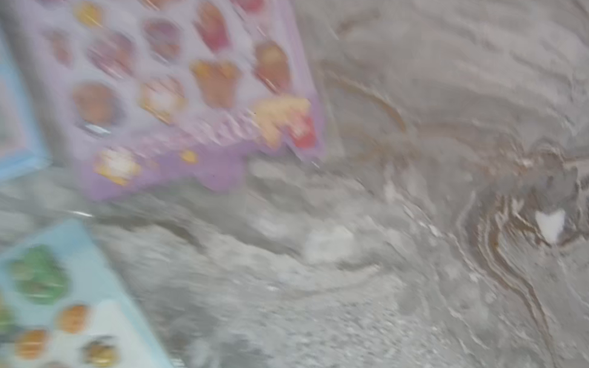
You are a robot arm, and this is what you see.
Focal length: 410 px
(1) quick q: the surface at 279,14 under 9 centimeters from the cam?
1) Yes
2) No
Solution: 2) No
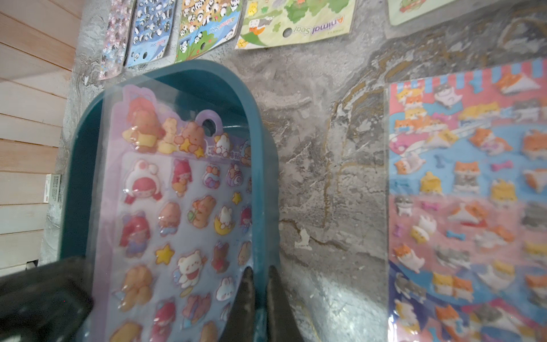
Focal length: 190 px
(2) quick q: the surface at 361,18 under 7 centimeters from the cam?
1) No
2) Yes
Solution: 1) No
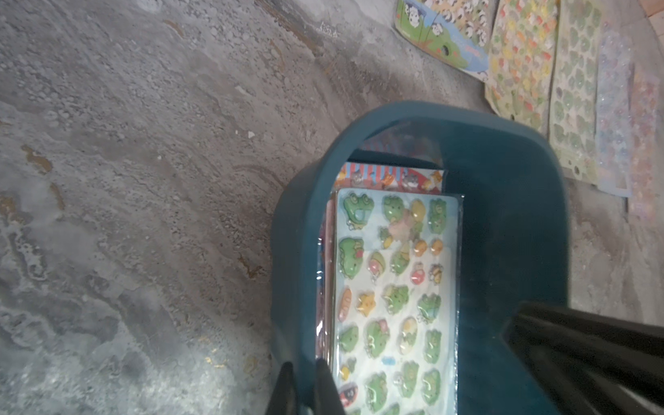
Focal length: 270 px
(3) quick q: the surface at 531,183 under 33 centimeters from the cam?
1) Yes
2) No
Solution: 1) Yes
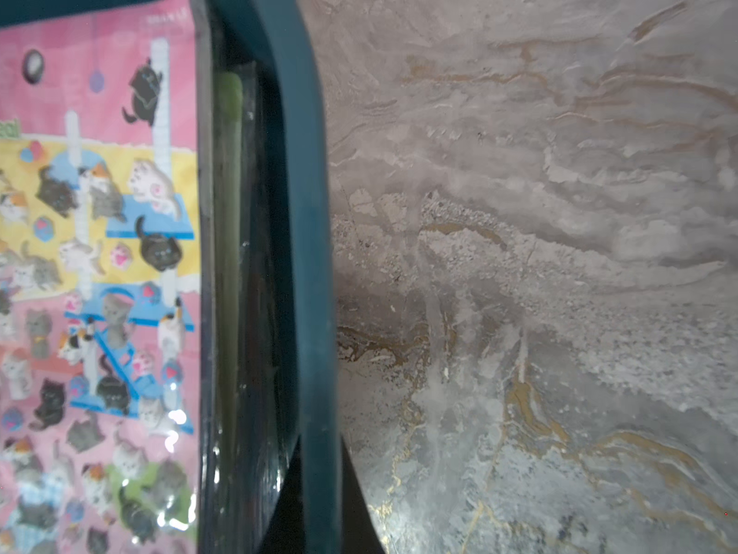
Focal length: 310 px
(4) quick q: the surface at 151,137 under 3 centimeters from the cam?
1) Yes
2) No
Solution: 2) No
